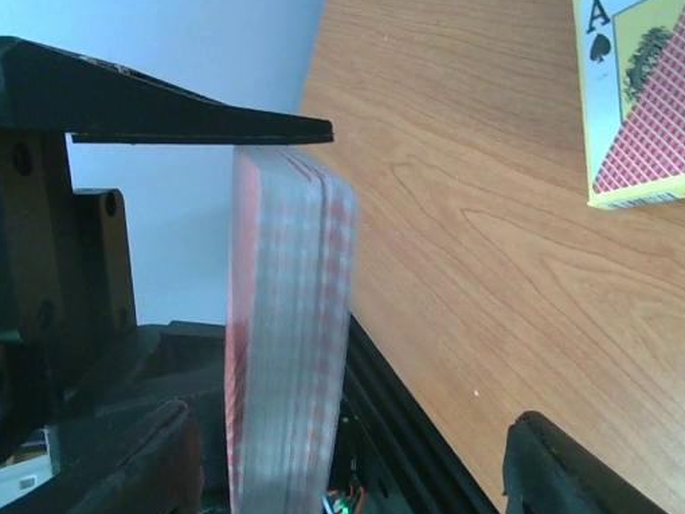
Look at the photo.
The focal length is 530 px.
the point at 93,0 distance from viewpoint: 46 centimeters
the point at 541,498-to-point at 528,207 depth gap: 18 centimeters
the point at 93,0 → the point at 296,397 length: 50 centimeters
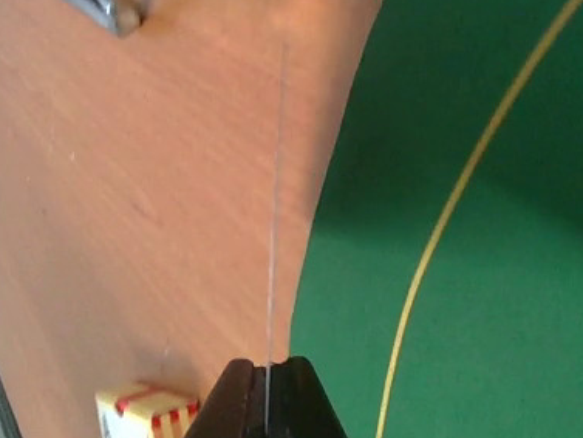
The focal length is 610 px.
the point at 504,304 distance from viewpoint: 12 centimeters
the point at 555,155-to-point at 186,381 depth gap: 14 centimeters
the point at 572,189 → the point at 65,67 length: 28 centimeters
